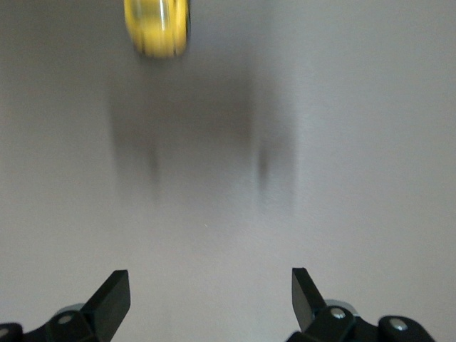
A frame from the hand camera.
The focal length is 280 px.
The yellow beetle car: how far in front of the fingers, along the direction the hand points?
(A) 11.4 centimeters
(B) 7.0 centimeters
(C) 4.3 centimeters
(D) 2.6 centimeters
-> C
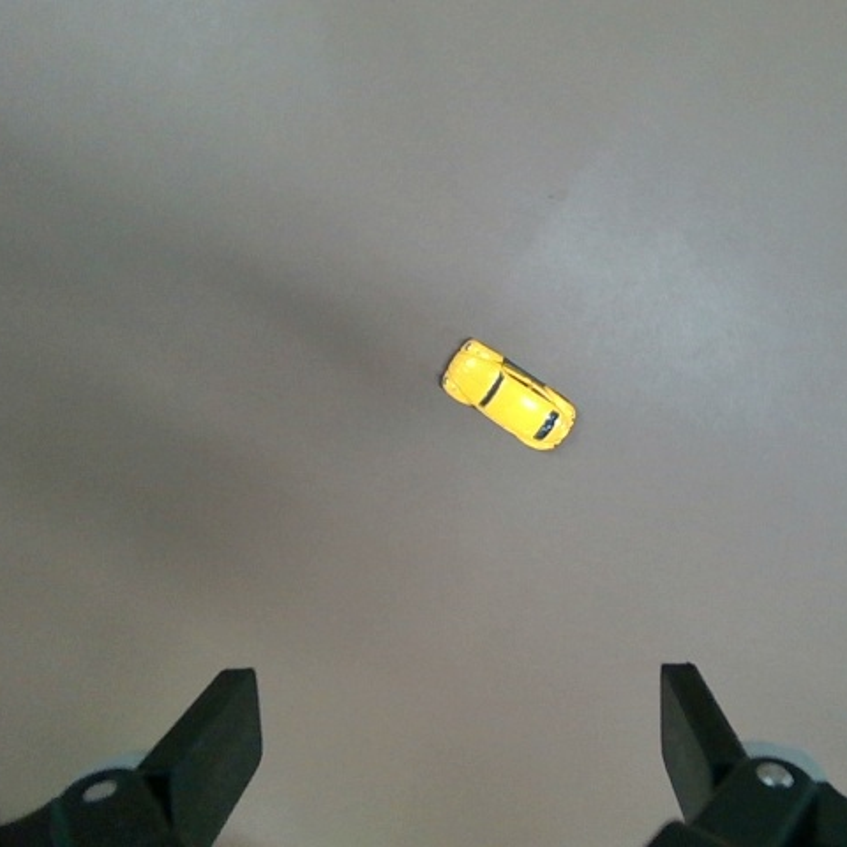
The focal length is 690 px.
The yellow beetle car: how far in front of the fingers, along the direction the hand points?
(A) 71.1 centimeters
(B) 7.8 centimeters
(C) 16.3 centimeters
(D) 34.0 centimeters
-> D
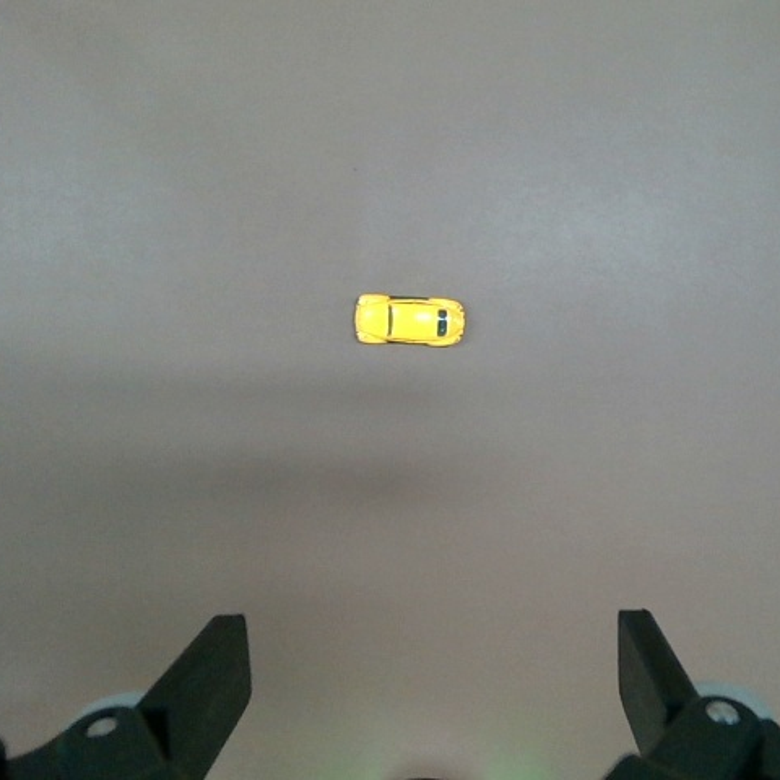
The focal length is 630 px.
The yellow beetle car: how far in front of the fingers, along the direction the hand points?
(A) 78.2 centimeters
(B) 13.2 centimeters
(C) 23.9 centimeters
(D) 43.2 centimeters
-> D
